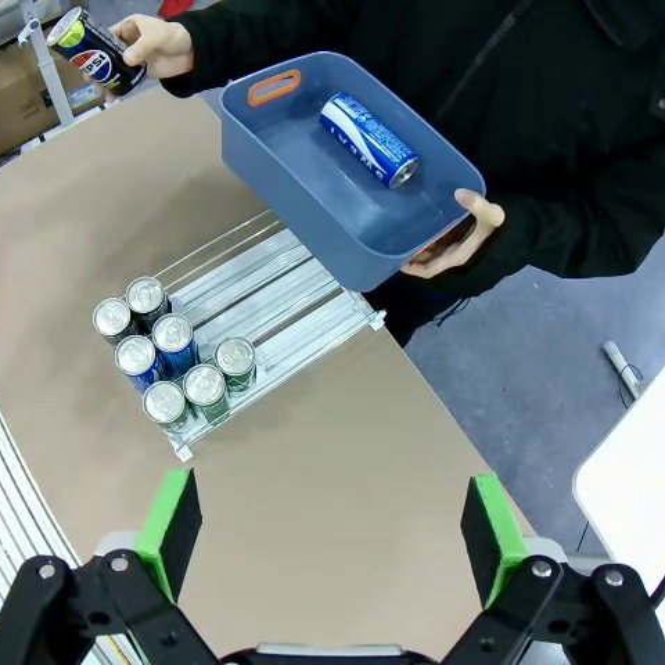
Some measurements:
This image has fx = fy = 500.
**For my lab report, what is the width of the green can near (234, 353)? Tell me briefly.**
Maybe 4.6 cm.

